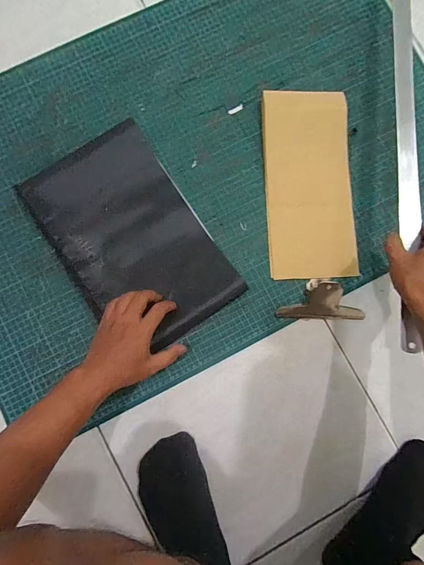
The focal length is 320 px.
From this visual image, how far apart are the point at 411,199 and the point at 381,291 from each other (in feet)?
0.490

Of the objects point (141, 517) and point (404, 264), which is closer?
point (404, 264)

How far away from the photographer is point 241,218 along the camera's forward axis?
1.746ft

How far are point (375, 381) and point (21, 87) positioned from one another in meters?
0.771

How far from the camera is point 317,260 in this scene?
51.6cm

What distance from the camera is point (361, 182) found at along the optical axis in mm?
536

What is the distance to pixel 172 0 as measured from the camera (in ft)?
1.840

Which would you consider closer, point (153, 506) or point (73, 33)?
point (153, 506)

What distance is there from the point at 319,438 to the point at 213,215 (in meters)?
0.399

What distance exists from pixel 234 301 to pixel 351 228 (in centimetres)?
22.7

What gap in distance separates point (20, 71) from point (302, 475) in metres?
0.816

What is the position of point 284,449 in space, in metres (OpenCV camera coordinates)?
(0.115, 0.265, 0.502)

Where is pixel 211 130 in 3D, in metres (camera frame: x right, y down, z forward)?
(-0.001, -0.260, 0.540)

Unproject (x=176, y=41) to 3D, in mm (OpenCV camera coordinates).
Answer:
(-62, -421, 552)

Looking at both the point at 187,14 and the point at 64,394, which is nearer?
the point at 64,394

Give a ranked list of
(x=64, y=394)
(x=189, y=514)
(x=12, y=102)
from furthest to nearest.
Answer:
1. (x=12, y=102)
2. (x=189, y=514)
3. (x=64, y=394)

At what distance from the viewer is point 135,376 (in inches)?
16.34

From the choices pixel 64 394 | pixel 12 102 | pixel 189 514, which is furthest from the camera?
pixel 12 102

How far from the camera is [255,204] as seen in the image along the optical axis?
1.752ft

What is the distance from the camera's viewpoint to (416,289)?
385 millimetres

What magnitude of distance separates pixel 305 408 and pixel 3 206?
0.592m

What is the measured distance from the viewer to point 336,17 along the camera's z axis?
0.559 m

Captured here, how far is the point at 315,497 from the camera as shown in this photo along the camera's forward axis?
19.20 inches
